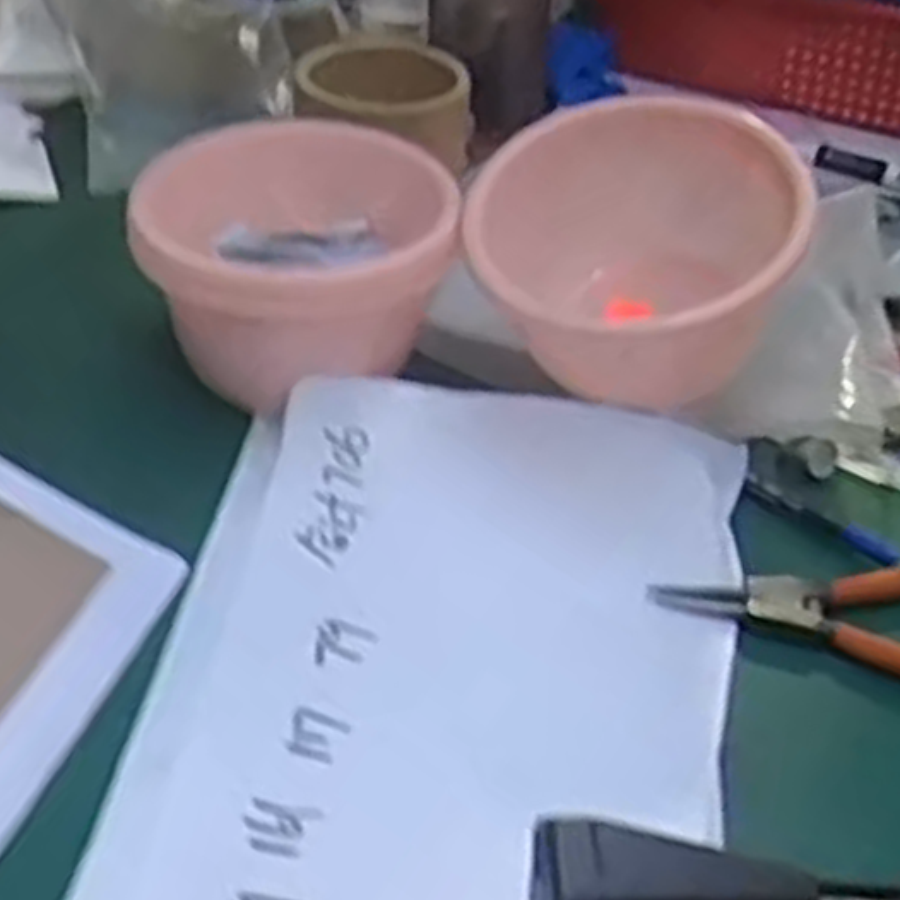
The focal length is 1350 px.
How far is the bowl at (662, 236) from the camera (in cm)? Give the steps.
Edges: (461, 240), (811, 240)
Physical size ≈ 16.0 cm
Size in pixels = 811 − 461 = 350 px
Distance = focal length × physical size ÷ size in pixels = 1350 × 16.0 ÷ 350 = 61.7 cm
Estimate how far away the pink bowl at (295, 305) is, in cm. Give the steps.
Edges: (125, 228), (460, 228)
Physical size ≈ 16.0 cm
Size in pixels = 460 − 125 = 335 px
Distance = focal length × physical size ÷ size in pixels = 1350 × 16.0 ÷ 335 = 64.5 cm
